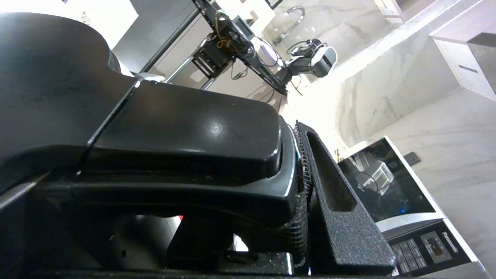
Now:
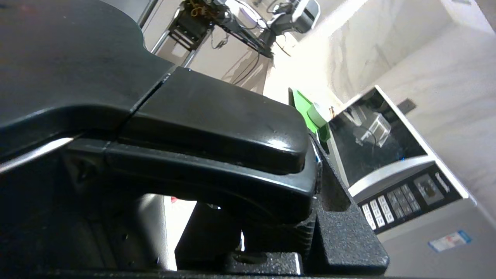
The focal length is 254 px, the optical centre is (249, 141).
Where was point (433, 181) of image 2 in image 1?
[440, 239]
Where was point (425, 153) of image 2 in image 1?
[433, 210]
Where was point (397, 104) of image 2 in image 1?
[403, 156]
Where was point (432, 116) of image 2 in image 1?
[436, 173]
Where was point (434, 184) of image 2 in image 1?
[442, 242]
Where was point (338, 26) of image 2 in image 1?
[351, 75]
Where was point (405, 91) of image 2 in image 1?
[411, 144]
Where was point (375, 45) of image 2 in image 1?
[384, 96]
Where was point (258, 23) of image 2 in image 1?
[277, 61]
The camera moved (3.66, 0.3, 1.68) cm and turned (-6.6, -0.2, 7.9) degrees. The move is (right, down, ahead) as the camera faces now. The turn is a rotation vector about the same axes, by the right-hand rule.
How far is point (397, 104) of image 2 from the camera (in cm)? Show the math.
Match in image 1: (403, 156)
Lens distortion: small
Without the rotation = (403, 156) rotated by (6.6, 0.2, -7.9) degrees = (404, 105)
Parallax in x = 404 - 397 = 7 px, too small to triangulate
Estimated depth ~ 123.2 cm
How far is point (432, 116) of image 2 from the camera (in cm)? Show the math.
Match in image 1: (436, 173)
Lens distortion: small
Without the rotation = (436, 173) rotated by (6.6, 0.2, -7.9) degrees = (438, 118)
Parallax in x = 438 - 432 = 6 px, too small to triangulate
Estimated depth ~ 104.3 cm
